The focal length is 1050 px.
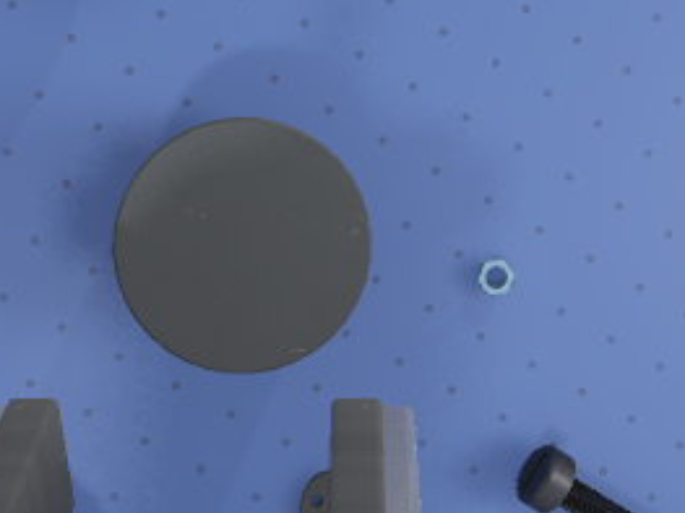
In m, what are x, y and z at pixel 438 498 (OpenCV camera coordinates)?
(0.029, 0.073, 0.321)

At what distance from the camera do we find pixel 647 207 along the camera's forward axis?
12.58 inches

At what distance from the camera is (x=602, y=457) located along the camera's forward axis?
1.072ft

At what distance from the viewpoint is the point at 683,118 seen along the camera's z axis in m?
0.318

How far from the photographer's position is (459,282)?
12.37 inches

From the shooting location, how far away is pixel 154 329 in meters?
0.240

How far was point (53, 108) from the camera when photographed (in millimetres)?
292

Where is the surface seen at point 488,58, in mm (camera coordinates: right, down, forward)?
(43, -59, 308)

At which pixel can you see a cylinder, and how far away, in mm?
(240, 246), 241 mm

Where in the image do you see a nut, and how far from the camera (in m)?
[485,266], 0.309 m

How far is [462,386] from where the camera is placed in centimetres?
31.8

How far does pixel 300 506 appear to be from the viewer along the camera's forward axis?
1.025ft
